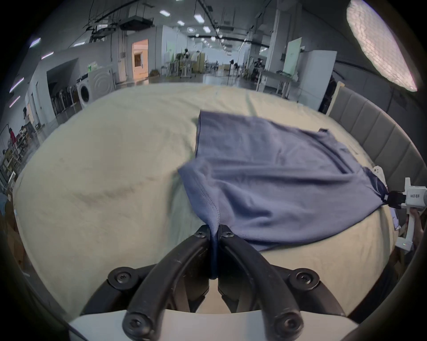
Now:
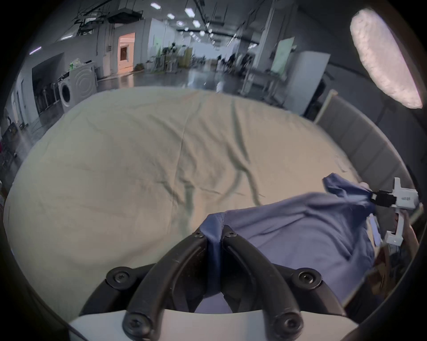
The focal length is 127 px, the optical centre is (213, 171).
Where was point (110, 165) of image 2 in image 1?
[138, 124]
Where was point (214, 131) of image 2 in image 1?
[232, 107]
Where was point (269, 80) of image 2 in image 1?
[282, 82]
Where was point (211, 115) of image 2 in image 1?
[228, 99]
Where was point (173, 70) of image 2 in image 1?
[187, 75]
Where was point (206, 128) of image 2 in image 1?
[224, 105]
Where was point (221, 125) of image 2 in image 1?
[238, 105]
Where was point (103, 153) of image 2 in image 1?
[131, 118]
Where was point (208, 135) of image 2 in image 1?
[226, 109]
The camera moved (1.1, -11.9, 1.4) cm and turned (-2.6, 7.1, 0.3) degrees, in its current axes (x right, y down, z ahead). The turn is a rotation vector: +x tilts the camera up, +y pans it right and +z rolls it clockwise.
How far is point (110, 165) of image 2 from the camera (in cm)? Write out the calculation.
Same point in image 1: (138, 124)
Lens distortion: too large to triangulate
Depth by eye ≈ 23.0 cm
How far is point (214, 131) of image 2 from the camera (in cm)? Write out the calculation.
Same point in image 1: (232, 107)
Lens distortion: too large to triangulate
Depth by eye ≈ 40.1 cm
